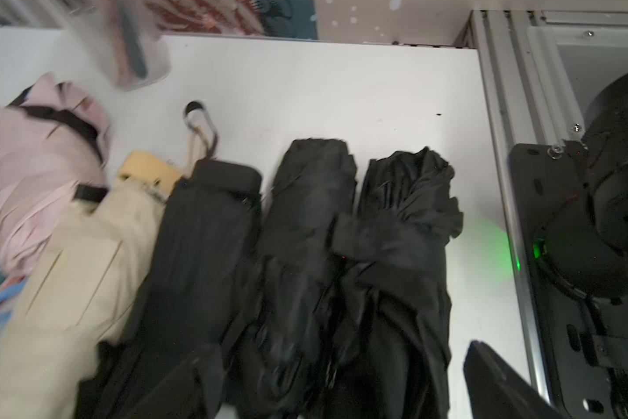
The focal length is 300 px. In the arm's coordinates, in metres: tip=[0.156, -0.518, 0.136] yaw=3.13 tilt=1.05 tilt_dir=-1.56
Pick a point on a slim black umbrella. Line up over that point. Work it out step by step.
Slim black umbrella: pixel (384, 397)
Going straight down, the gripper lands at: (349, 370)
Offset right in the image ≈ 0.016 m
Offset up in the image ≈ -0.011 m
Image right, in the arm's axes = (cos(yaw), sin(yaw)) = (cos(3.13), sin(3.13)) = (-1.000, 0.012)
Image up, in the arm's axes = (-sin(yaw), cos(yaw)) = (-0.012, -1.000)
Move = offset right · image right + offset up · image up = 0.016 · (-1.000, 0.012) + (-0.011) · (-0.012, -1.000) = (-0.016, 0.011) m
Target = tip + move = (0.156, -0.518) + (-0.016, 0.011) = (0.140, -0.507) m
Length of the move = √((-0.016)² + 0.011²) = 0.019 m
Lined up already (within 0.02 m)? 0.019 < 0.02, so yes
